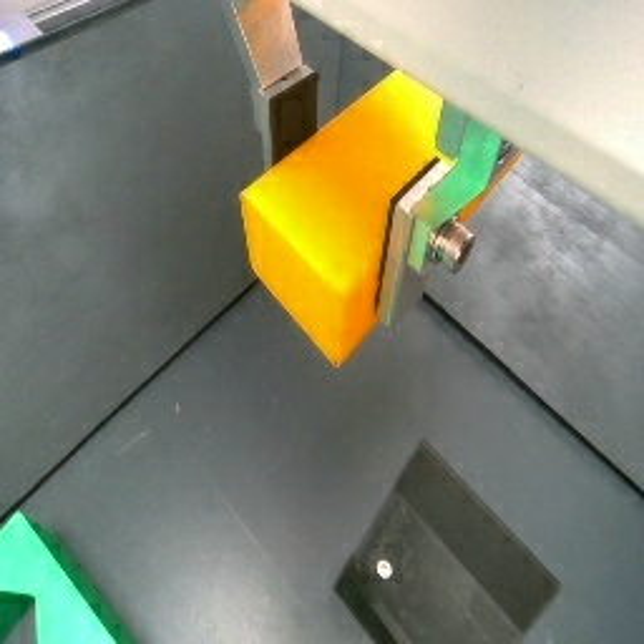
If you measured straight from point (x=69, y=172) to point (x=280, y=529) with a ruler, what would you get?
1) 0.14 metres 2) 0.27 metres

2)

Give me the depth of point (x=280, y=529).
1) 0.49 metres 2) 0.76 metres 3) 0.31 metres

3)

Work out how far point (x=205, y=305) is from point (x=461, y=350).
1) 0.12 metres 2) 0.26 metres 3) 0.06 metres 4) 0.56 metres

2)

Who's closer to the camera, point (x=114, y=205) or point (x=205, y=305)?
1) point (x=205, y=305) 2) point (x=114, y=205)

2)

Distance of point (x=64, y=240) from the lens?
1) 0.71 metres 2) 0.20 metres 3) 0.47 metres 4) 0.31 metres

4)

